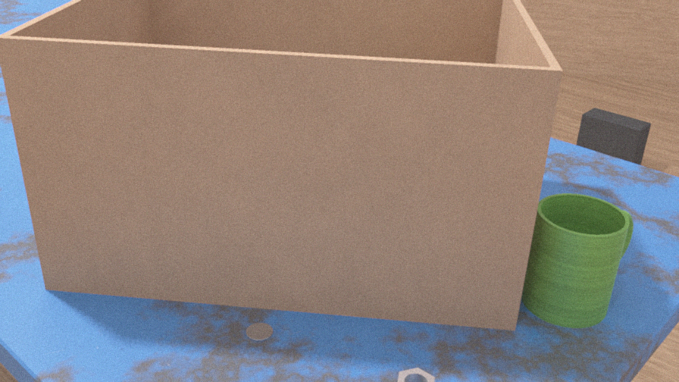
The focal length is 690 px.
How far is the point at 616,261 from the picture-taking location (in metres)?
0.555

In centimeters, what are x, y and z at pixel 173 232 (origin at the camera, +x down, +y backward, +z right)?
(3.3, -55.9, -13.3)

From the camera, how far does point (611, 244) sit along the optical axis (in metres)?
0.539

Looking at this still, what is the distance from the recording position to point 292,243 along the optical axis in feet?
1.812

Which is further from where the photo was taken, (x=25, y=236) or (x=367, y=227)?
(x=25, y=236)

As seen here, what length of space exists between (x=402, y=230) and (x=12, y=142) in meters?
0.577

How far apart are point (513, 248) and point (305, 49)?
1.192 feet

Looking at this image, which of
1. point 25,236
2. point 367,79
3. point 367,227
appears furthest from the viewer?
point 25,236

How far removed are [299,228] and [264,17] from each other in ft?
1.047

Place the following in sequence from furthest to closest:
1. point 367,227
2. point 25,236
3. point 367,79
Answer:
point 25,236
point 367,227
point 367,79

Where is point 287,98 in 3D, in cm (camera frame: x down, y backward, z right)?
(-6.6, -49.7, -3.7)

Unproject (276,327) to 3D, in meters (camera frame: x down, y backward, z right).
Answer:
(0.110, -0.564, -0.051)

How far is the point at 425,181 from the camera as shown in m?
0.515

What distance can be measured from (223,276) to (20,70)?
22.0cm

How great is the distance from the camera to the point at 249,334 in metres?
0.551

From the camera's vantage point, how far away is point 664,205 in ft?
2.538

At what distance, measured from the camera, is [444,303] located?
0.564 m

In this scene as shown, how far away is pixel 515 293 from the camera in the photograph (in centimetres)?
55.2

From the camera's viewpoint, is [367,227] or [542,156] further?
[367,227]

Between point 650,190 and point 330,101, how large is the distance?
48.4cm

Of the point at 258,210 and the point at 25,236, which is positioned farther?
the point at 25,236

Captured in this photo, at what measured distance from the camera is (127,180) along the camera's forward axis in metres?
0.541

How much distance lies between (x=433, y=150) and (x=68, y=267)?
1.055 feet
